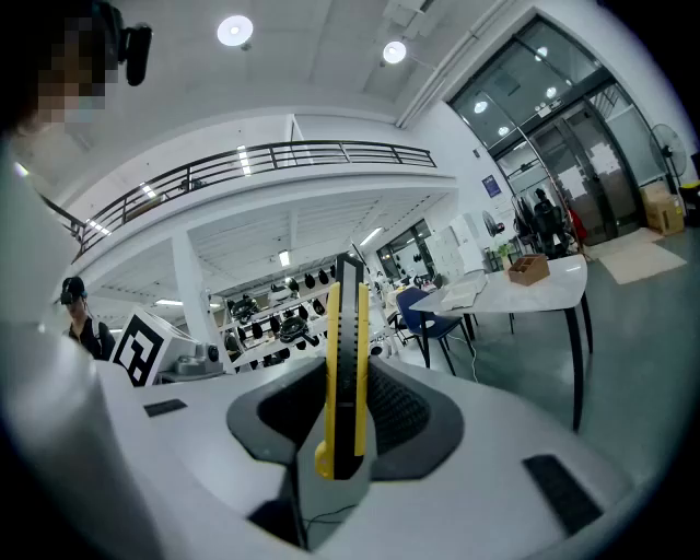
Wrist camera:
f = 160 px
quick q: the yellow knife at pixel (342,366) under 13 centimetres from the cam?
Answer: yes
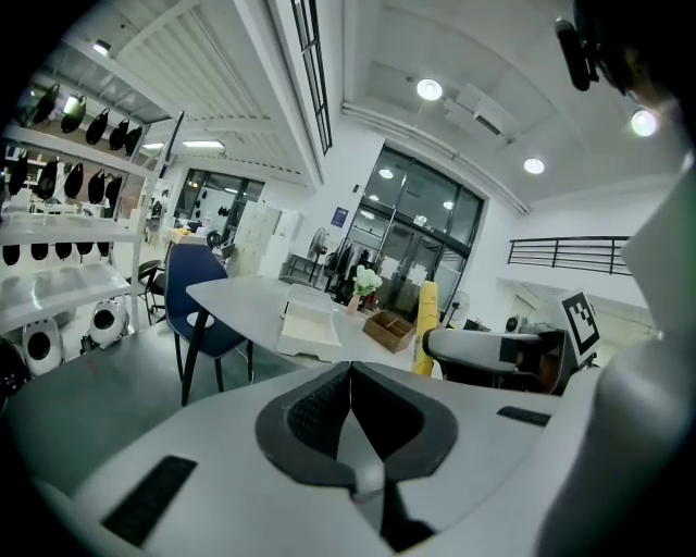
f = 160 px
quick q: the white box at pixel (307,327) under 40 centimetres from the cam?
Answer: no
